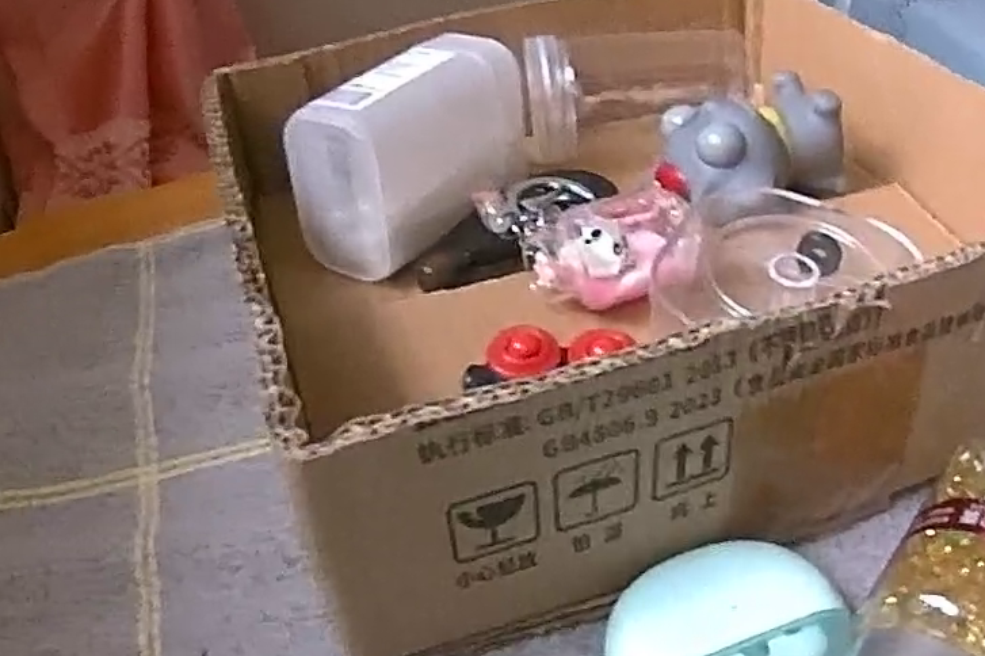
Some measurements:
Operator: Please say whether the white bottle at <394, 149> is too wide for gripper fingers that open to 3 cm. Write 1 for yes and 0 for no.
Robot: 1
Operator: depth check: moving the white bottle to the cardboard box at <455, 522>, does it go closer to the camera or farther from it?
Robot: closer
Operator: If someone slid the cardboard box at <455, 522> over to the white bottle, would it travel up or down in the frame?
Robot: up
